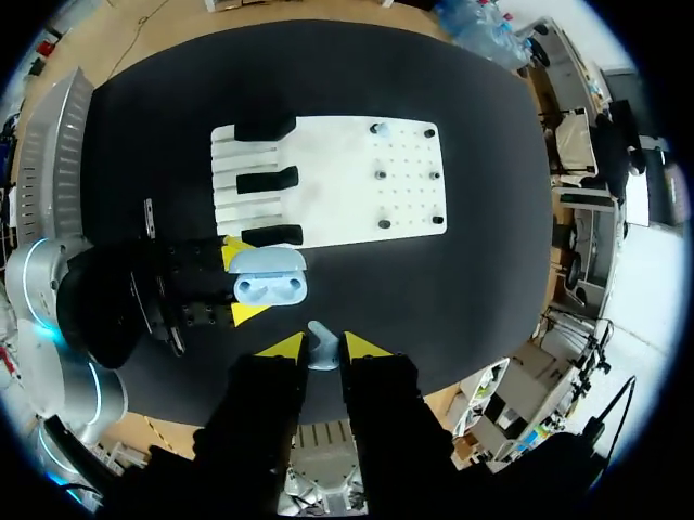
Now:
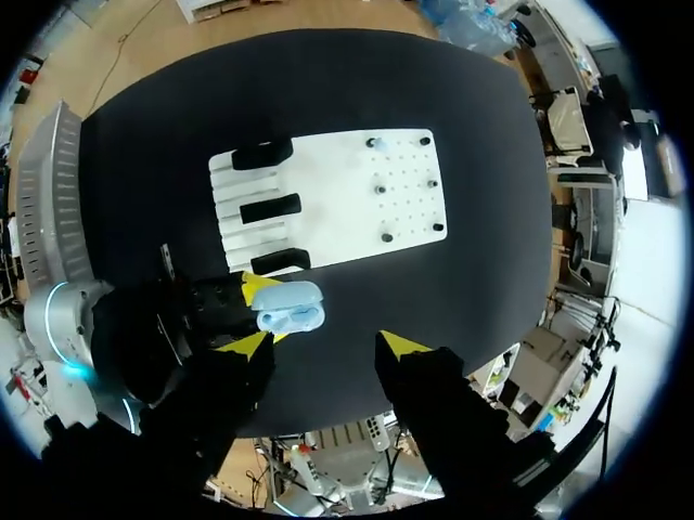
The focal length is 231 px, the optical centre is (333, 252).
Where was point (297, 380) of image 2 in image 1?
hidden
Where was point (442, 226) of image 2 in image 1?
[442, 220]
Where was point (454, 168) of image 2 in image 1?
[458, 164]
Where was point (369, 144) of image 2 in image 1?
[372, 130]
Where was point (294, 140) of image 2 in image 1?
[298, 118]
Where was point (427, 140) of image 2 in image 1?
[432, 132]
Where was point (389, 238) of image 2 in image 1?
[387, 225]
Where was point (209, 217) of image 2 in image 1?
[205, 186]
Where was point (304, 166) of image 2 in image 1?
[305, 143]
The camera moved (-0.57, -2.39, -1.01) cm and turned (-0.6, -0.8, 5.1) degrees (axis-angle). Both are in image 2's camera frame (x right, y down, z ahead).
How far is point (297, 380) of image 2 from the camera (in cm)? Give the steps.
In image 1: hidden, so can't triangulate
Depth ≈ 31.1 cm
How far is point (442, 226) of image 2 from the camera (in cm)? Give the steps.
In image 1: (442, 220)
Lens distortion: too large to triangulate
Depth ≈ 28.6 cm
